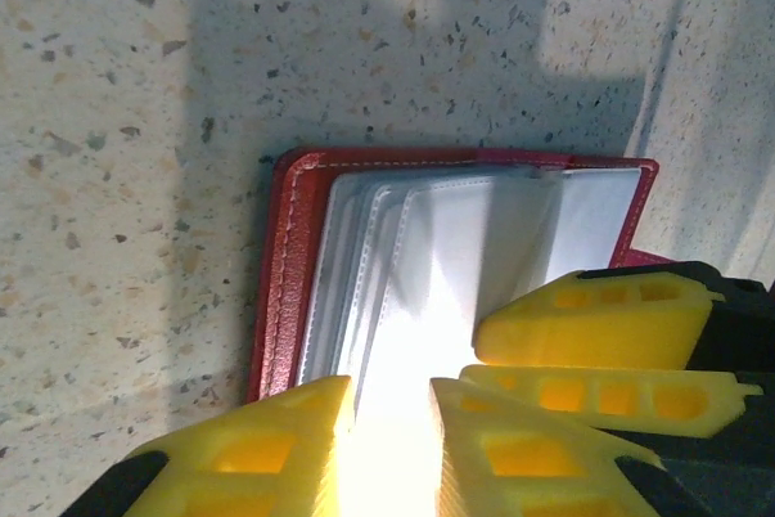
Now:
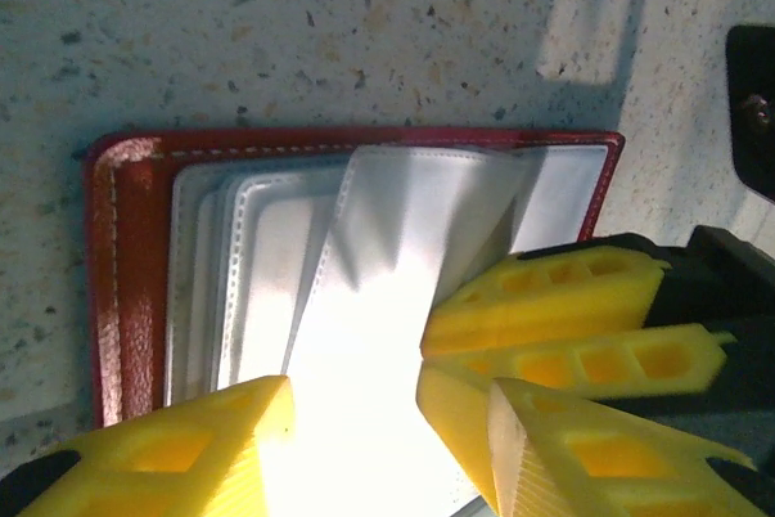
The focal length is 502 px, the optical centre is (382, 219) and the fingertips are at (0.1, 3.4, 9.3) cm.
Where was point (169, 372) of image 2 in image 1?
[306, 342]
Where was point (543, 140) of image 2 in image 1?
[589, 164]
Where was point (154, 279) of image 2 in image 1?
[308, 263]
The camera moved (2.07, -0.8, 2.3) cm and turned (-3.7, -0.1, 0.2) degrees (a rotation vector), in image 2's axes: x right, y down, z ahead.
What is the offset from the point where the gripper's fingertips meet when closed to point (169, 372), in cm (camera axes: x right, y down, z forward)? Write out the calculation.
In image 1: (306, 342)
Lens distortion: small
Without the rotation = (306, 342) rotated by (3.7, 0.1, -0.2) degrees = (308, 308)
Shift in x = 308 − 169 = 139 px
Pixels from centre = 308 − 382 = -74 px
Depth = (focal length × move right − pixels from centre × move ahead) / shift = (502 × 2.07 − (-74) × 2.3) / 139 = (1039.14 − (-170.2)) / 139 = 1209.34 / 139 = 8.7 cm
Right of the camera = (x − centre x) × depth / focal length = (169 − 382) × 8.7 / 502 = -3.7 cm
Down from the camera = (y − centre y) × depth / focal length = (372 − 219) × 8.7 / 502 = 2.7 cm
From the fingertips = (right, down, depth) − fingertips = (-3.7, 2.7, 8.7) − (0.1, 3.4, 9.3) = (-3.8, -0.7, -0.6) cm
Between the fingers? maybe
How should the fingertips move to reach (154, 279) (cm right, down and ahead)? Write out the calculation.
In image 1: (308, 263)
Lens distortion: small
Without the rotation = (308, 263) rotated by (3.7, 0.1, -0.2) degrees = (309, 231)
Shift in x = 309 − 154 = 155 px
Pixels from centre = 309 − 382 = -73 px
Depth = (focal length × move right − pixels from centre × move ahead) / shift = (502 × 2.07 − (-73) × 2.3) / 155 = (1039.14 − (-167.9)) / 155 = 1207.04 / 155 = 7.8 cm
Right of the camera = (x − centre x) × depth / focal length = (154 − 382) × 7.8 / 502 = -3.5 cm
Down from the camera = (y − centre y) × depth / focal length = (279 − 219) × 7.8 / 502 = 0.9 cm
From the fingertips = (right, down, depth) − fingertips = (-3.5, 0.9, 7.8) − (0.1, 3.4, 9.3) = (-3.6, -2.5, -1.5) cm
Between the fingers? no
